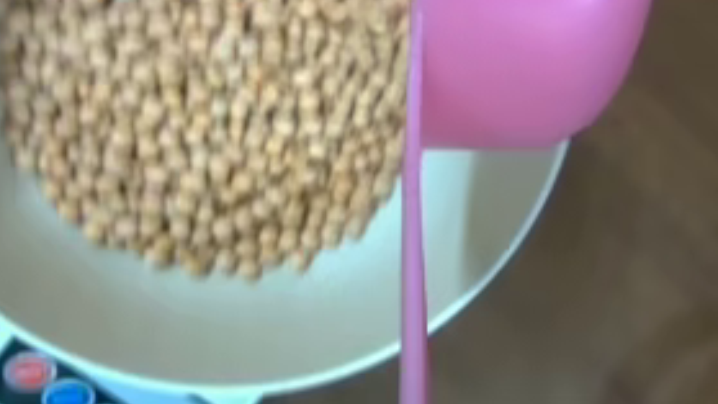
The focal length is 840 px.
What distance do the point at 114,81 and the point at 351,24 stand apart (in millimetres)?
69

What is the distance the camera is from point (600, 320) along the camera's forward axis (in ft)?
1.052

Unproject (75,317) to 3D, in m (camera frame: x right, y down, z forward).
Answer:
(-0.067, 0.028, 0.203)

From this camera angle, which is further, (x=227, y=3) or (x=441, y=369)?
(x=441, y=369)

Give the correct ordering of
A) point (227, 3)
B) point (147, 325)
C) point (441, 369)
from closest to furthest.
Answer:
point (147, 325), point (227, 3), point (441, 369)

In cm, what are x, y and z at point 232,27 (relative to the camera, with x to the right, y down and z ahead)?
(-3.5, -4.9, 23.7)

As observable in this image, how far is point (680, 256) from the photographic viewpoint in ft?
1.071

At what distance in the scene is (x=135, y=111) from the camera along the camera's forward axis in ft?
0.770

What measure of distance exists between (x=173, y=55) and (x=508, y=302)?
15.5 cm

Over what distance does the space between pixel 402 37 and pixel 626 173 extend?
0.121 meters

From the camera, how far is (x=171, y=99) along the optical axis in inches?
9.25

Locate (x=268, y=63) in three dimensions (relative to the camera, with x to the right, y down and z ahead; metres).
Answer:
(-0.025, -0.039, 0.240)

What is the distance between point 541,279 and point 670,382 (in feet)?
0.232

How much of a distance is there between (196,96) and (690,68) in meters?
0.201

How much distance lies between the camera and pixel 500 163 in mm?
228

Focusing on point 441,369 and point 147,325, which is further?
point 441,369

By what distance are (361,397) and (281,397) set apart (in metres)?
0.029

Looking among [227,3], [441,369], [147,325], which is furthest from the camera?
[441,369]

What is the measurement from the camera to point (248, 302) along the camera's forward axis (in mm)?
241

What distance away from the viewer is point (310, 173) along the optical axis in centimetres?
24.7

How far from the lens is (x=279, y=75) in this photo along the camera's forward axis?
24.1 centimetres

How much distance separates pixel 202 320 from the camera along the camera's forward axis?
227 millimetres
